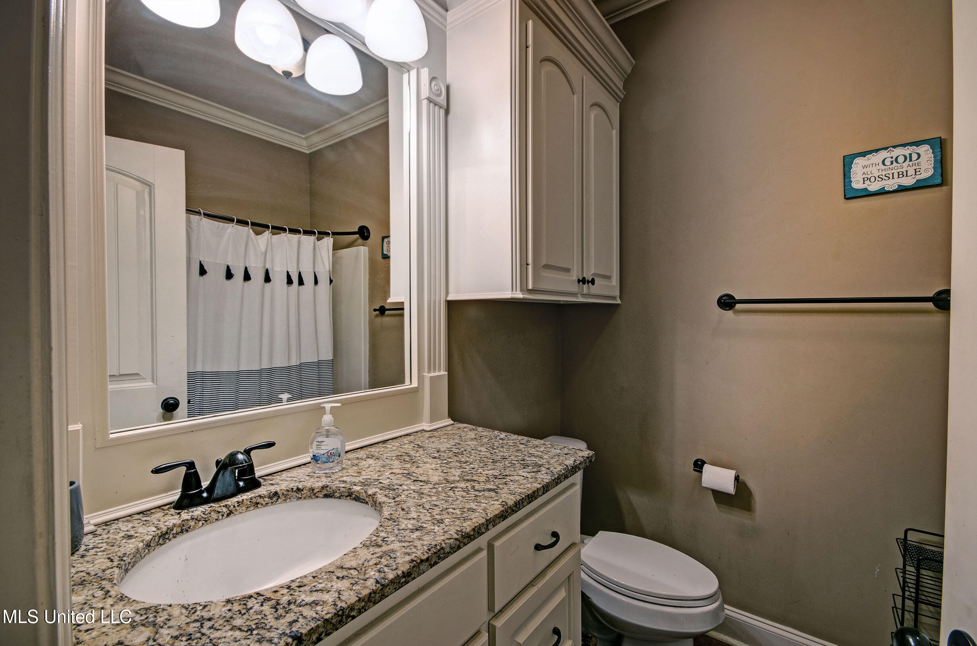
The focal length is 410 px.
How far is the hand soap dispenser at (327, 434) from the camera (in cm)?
96.6
